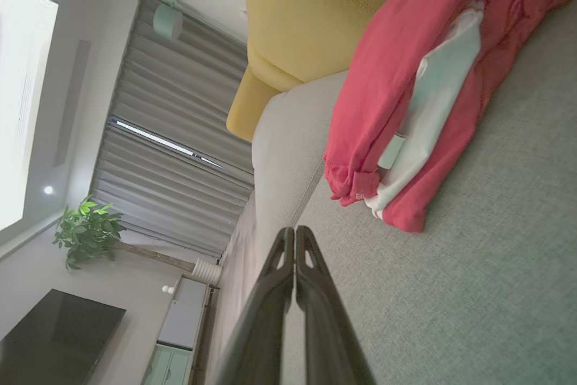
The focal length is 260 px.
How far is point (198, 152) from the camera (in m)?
3.553
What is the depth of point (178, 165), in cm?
358.4
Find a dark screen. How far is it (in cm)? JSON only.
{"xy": [40, 337], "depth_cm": 202.7}
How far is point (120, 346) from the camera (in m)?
2.372
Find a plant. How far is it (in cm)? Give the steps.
Position in the image: (86, 229)
Endpoints: (54, 240), (119, 222)
Apparent size = sqrt((119 - 54)^2 + (240 - 222)^2) = 67 px
True size ≈ 71.3 cm
Distance = focal length * true size / apparent size = 260 * 71.3 / 67 = 276.7 cm
